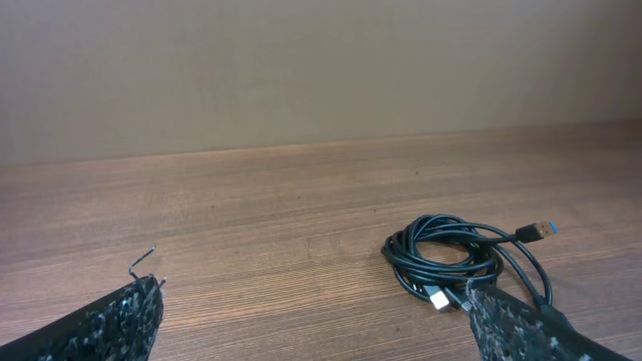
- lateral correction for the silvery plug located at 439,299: Right.
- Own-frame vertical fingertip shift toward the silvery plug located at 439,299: Down.
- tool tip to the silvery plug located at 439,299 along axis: 149 mm.
